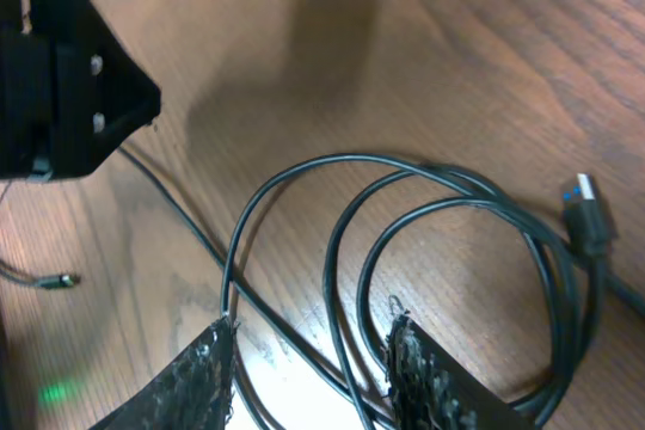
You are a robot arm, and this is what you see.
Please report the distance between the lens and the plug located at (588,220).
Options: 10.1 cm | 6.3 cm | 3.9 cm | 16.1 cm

16.1 cm

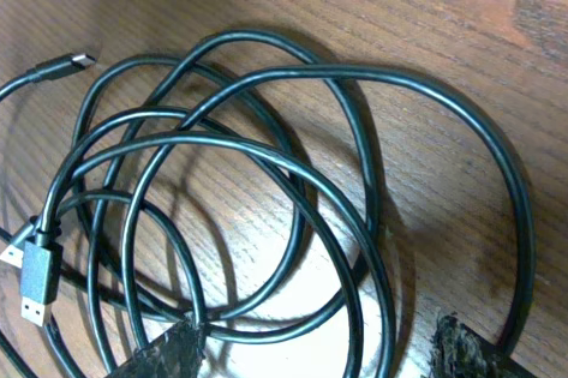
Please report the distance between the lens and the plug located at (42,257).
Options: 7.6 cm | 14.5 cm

14.5 cm

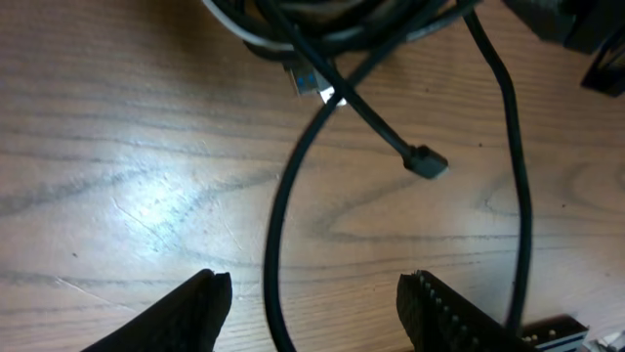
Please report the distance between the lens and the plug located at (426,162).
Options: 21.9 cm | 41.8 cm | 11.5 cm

21.9 cm

